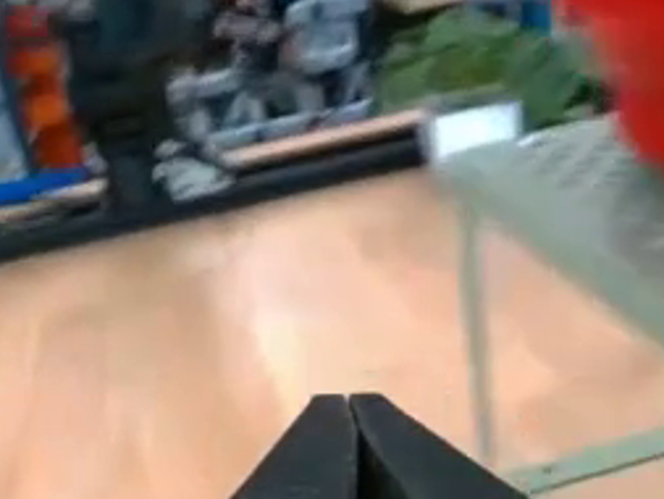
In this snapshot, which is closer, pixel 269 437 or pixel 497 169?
pixel 497 169

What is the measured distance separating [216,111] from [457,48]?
1824 mm

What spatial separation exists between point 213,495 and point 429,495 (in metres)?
0.334

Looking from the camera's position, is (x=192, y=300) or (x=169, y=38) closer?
(x=169, y=38)

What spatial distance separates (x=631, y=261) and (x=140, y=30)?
0.354 meters

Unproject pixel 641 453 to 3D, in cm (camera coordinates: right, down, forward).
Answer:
(13.2, 8.8, 37.4)

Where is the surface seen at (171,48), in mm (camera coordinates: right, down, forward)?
(-90, -111, 469)

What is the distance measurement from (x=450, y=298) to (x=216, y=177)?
312 millimetres

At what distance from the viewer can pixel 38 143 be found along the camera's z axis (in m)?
2.748

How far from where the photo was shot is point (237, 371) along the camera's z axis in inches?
19.43

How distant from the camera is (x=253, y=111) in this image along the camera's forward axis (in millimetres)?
2449

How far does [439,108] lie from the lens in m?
0.684

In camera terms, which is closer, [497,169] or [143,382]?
[497,169]

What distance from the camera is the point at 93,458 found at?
1.416 feet

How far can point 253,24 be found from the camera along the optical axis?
0.546 meters

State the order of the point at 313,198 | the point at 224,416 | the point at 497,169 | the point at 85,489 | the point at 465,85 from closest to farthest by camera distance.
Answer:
the point at 497,169 < the point at 85,489 < the point at 224,416 < the point at 465,85 < the point at 313,198

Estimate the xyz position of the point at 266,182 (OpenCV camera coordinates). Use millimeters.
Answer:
(-61, -59, 763)

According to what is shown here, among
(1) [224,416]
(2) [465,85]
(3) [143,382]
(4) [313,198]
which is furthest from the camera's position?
(4) [313,198]

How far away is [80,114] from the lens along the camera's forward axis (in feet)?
2.263

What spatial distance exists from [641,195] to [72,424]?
34.0 cm

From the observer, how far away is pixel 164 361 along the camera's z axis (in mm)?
517

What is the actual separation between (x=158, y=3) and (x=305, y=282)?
0.701 feet

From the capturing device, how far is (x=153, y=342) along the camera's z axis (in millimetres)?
542
